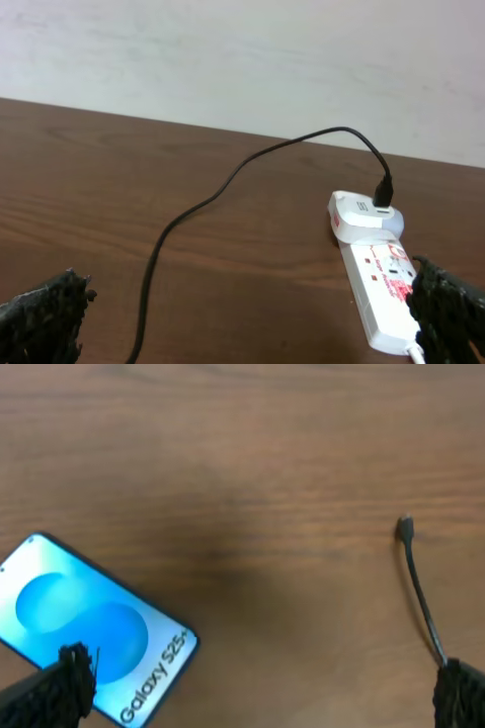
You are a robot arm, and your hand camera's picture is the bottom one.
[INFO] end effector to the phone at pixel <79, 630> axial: 13 cm
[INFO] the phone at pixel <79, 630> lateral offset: 13 cm to the left
